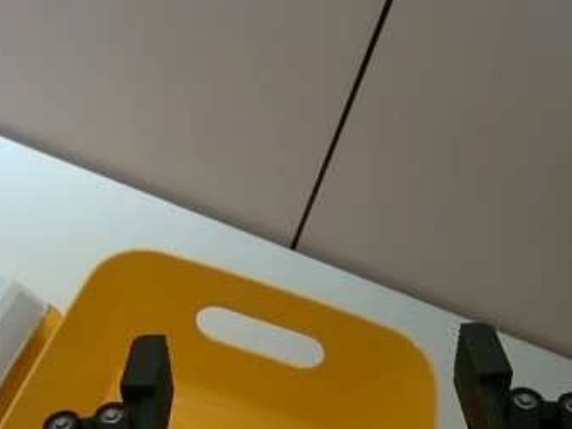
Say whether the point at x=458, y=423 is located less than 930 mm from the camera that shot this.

Yes

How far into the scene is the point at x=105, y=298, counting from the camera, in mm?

372 mm

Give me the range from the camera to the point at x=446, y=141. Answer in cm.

41.5 cm

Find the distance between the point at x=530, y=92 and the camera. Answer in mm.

377 mm

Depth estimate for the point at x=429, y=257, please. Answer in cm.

48.7 cm

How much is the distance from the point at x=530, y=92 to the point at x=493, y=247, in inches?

4.9 in

